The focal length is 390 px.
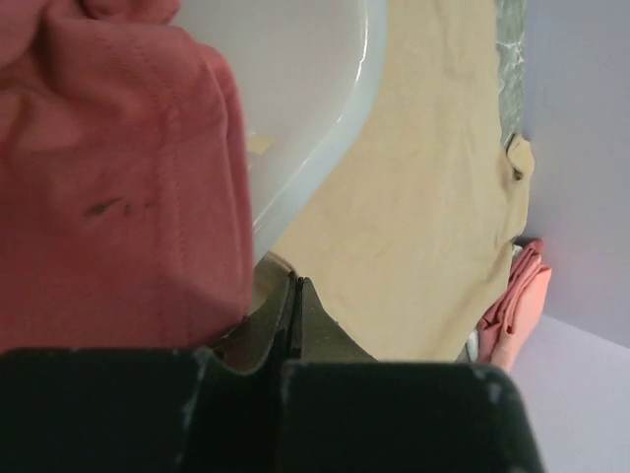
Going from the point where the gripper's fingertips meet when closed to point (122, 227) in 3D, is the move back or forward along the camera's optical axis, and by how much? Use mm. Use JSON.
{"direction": "back", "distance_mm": 37}

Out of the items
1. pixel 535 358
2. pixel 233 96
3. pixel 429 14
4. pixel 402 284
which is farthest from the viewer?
pixel 535 358

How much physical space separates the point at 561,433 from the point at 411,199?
74.8 centimetres

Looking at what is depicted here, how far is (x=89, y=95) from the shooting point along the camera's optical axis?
12.0 centimetres

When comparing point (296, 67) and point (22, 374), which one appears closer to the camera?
point (22, 374)

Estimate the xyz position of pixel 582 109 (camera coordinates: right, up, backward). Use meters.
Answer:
(0.355, 0.171, -0.504)

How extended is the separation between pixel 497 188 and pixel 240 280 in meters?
0.526

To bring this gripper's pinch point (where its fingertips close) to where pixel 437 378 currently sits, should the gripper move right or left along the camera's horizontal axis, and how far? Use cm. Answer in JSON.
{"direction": "right", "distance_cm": 1.6}

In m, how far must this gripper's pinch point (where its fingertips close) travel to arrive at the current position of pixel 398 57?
0.225

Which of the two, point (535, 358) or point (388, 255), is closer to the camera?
point (388, 255)

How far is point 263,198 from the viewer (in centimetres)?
11.7

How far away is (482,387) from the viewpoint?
0.105ft

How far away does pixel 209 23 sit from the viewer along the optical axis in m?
0.136

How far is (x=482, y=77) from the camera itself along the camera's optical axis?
1.351ft

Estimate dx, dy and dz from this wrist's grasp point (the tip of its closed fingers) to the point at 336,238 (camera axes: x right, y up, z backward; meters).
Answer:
(0.024, 0.018, -0.156)

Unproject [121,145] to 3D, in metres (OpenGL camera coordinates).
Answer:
(-0.061, 0.030, -0.122)

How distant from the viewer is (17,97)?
0.383 ft

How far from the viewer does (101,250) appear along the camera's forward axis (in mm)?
109

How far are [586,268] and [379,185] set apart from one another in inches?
24.65

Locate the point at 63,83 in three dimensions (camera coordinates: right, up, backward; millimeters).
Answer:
(-77, 48, -117)

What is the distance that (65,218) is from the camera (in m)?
0.111

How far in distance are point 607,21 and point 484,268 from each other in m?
0.349

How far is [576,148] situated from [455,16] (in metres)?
0.341

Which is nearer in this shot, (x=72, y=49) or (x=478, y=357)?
(x=72, y=49)

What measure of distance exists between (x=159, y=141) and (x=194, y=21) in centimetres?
4.8

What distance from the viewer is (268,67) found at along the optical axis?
0.134 m

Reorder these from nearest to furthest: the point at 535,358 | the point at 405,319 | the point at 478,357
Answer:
the point at 405,319 → the point at 478,357 → the point at 535,358
